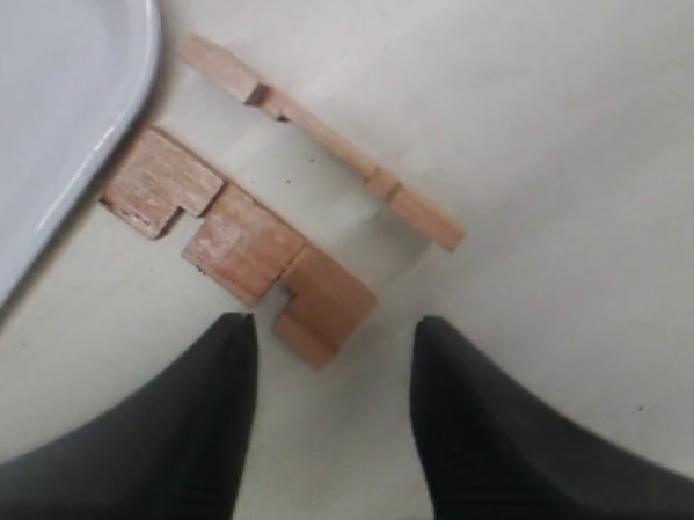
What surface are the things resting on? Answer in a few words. A pale, off-white flat surface
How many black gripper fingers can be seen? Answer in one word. Two
Report the depth value at pixel [401, 320]. 156 millimetres
How far apart are the white plastic tray at pixel [52, 118] and the spot at pixel [552, 152] in real space, point to point? 129 millimetres
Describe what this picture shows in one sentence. A dark gripper is above a pale surface with small reddish-brown wooden pieces on it, beside the rounded edge of a white object.
I'm trying to figure out if pixel [223, 485] or pixel [357, 332] is closer to the camera. Which? pixel [223, 485]
Work out how far the spot at pixel [552, 152] is from the camera's viewpoint. 146 millimetres
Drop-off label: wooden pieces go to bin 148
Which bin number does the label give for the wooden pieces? Bin 148
